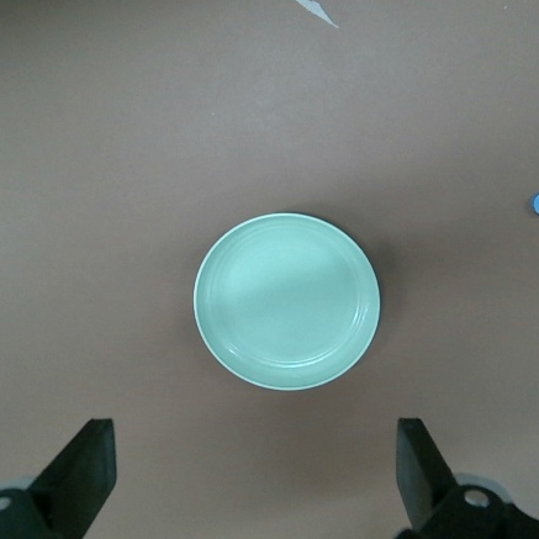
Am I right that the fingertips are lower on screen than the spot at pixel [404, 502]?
no
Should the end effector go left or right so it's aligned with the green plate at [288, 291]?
right
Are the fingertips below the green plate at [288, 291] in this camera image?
yes
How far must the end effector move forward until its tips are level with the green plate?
14.0 inches
